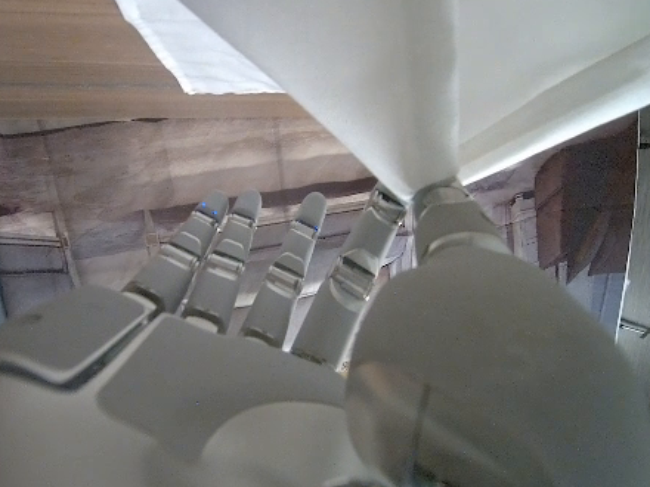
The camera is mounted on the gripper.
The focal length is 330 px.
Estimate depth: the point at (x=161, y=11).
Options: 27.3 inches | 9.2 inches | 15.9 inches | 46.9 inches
9.2 inches
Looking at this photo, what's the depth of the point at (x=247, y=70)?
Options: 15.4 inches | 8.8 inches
15.4 inches
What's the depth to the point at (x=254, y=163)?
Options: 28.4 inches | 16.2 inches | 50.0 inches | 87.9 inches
28.4 inches
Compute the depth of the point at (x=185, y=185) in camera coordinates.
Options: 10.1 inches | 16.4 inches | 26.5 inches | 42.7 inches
26.5 inches
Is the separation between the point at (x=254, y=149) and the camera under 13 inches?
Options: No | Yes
No
